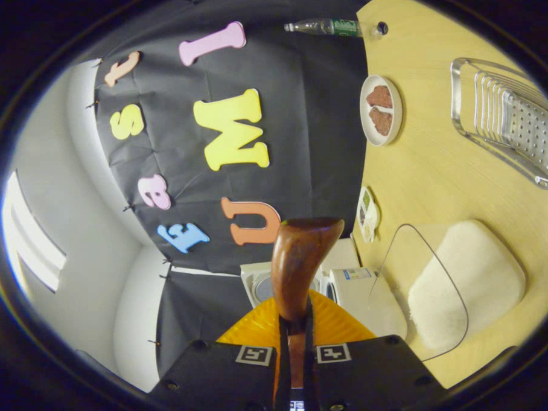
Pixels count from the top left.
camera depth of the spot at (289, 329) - 87 mm
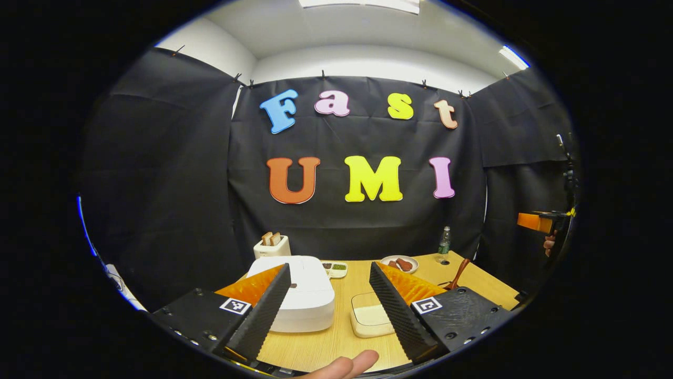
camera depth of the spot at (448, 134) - 914 mm
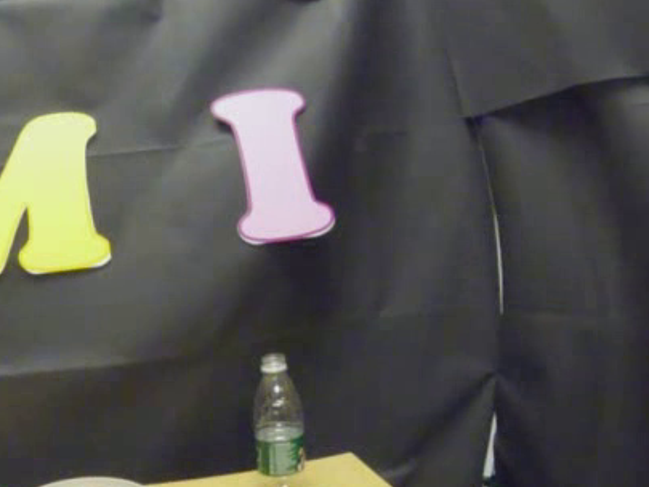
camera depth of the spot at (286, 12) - 916 mm
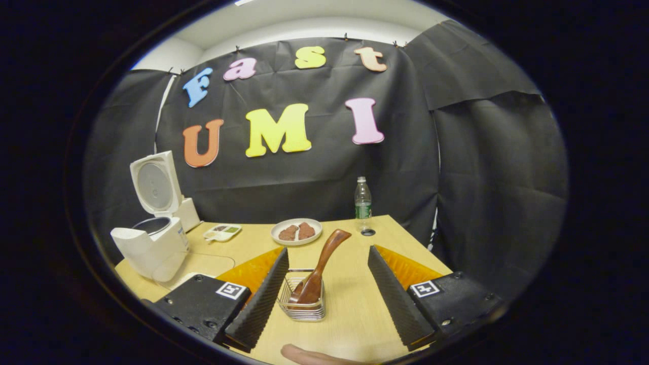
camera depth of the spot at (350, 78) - 719 mm
